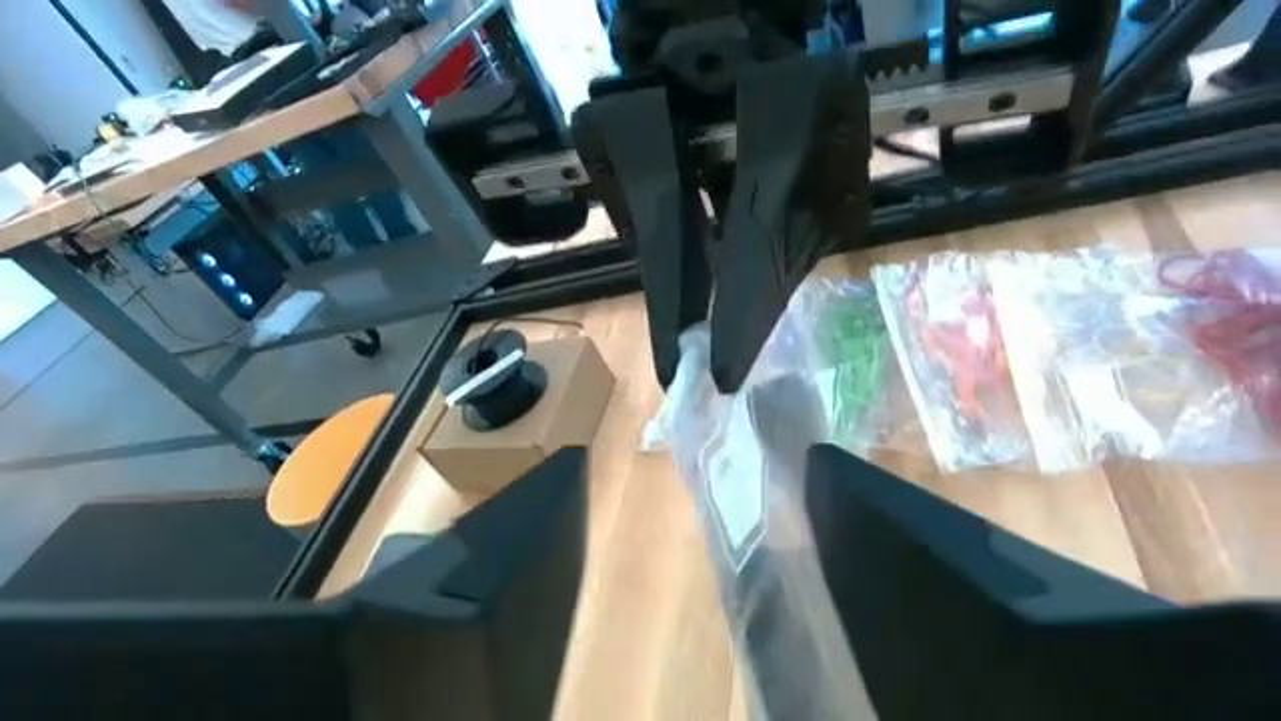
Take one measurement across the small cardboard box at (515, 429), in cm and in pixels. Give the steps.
Real size ≈ 14.3 cm
Opposite edges: (449, 482), (603, 361)
Size in pixels = √((603 − 449)² + (482 − 361)²) = 196 px
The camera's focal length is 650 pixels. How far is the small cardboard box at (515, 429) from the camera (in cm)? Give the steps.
Distance from the camera = focal length × real size / size in pixels = 650 × 14.3 / 196 = 47.4 cm
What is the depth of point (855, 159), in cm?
16.9
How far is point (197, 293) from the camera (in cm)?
345.4
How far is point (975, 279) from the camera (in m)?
0.407
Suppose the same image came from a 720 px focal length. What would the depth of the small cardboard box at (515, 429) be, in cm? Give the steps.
Distance from the camera = focal length × real size / size in pixels = 720 × 14.3 / 196 = 52.5 cm
